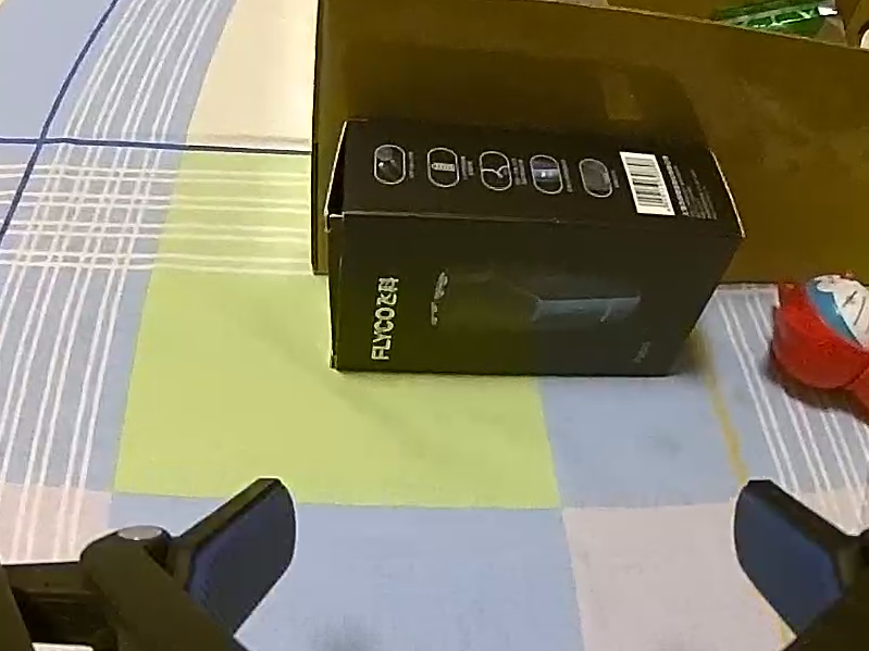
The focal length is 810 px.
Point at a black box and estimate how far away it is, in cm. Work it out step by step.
Position in the image: (474, 247)
Endpoints: (329, 244), (733, 254)
Size in the image = sqrt((733 - 329)**2 + (254 - 244)**2) = 404 px
Physical size ~ 12.7 cm
Distance from the camera = focal length * physical size / size in the image = 810 * 12.7 / 404 = 25.5 cm
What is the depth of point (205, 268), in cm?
29.8
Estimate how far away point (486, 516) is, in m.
0.26
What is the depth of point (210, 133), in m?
0.35
